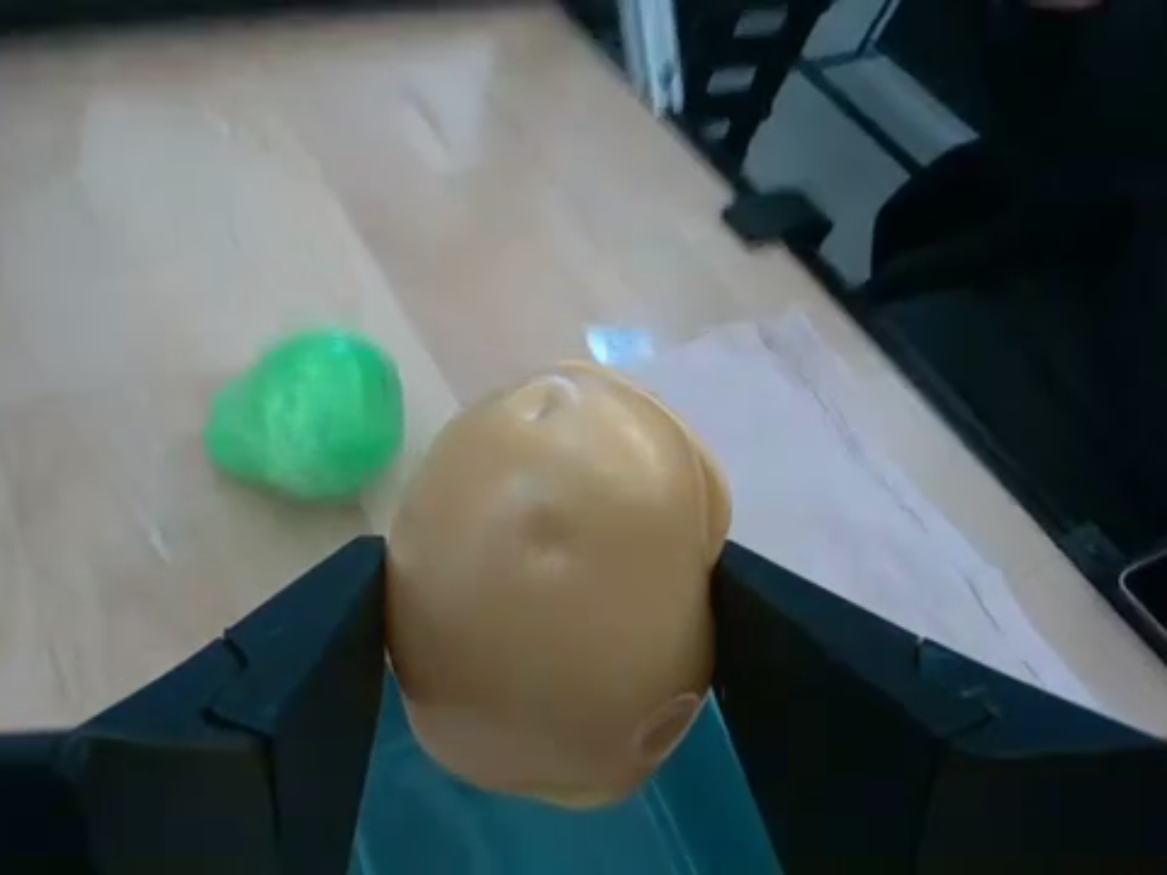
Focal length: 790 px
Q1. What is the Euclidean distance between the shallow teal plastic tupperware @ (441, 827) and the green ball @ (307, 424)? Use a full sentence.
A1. The vector from the shallow teal plastic tupperware @ (441, 827) to the green ball @ (307, 424) has a length of 11.2 cm.

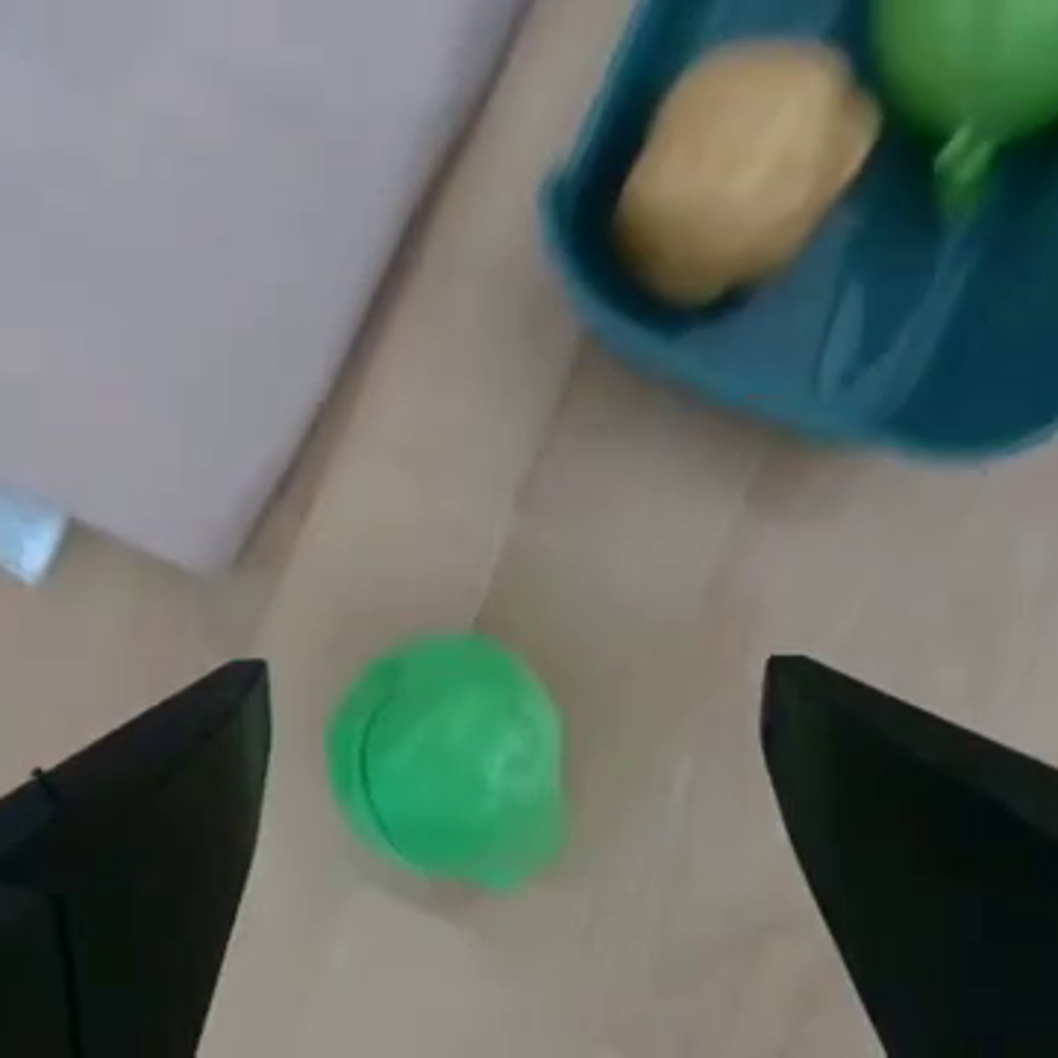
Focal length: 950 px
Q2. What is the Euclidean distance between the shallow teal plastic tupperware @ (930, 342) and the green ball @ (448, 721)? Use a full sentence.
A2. The vector from the shallow teal plastic tupperware @ (930, 342) to the green ball @ (448, 721) has a length of 13.6 cm.

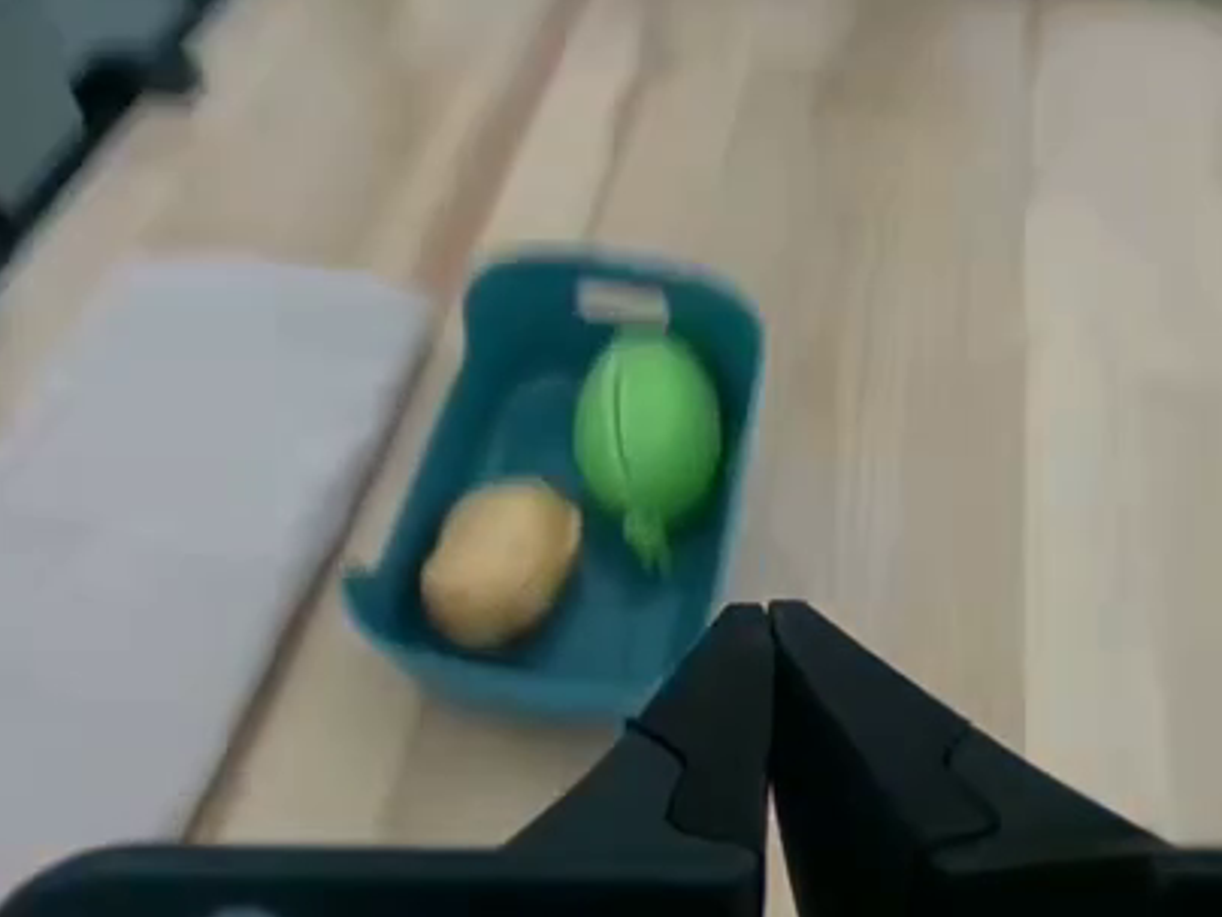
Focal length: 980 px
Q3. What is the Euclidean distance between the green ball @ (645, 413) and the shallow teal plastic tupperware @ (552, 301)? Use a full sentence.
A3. The vector from the green ball @ (645, 413) to the shallow teal plastic tupperware @ (552, 301) has a length of 6.1 cm.

